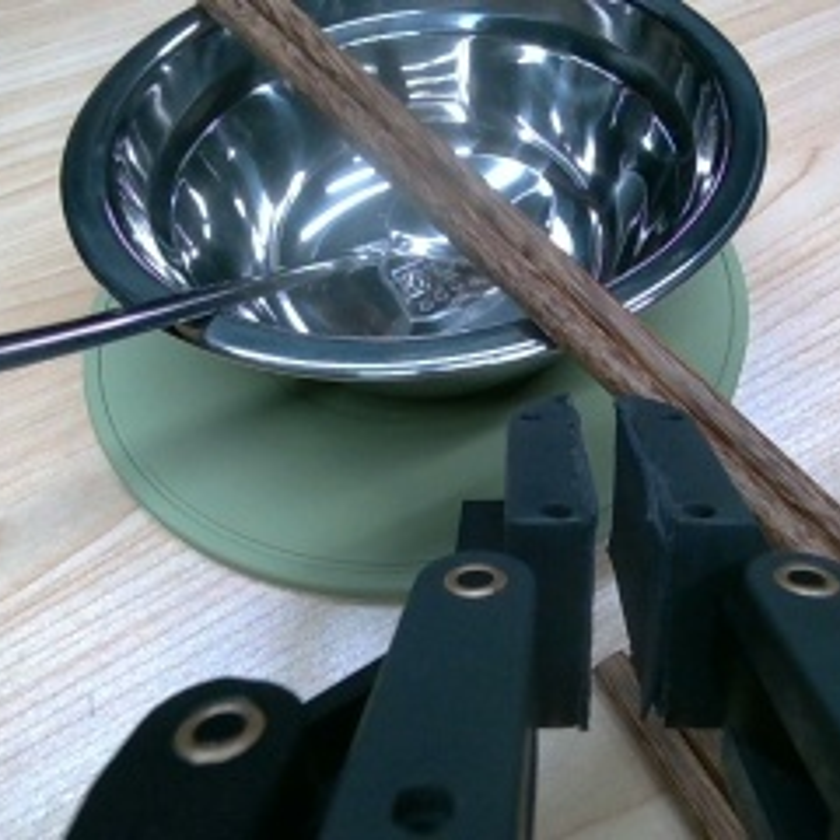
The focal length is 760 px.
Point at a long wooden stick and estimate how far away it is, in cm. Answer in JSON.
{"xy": [547, 288], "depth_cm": 11.0}
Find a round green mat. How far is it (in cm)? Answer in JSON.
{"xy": [306, 477], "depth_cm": 15.9}
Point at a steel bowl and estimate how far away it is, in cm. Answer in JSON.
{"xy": [211, 180], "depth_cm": 17.1}
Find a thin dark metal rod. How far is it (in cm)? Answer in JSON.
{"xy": [40, 341], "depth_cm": 9.7}
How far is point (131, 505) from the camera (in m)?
0.162
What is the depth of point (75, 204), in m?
0.137
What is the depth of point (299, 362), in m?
0.116
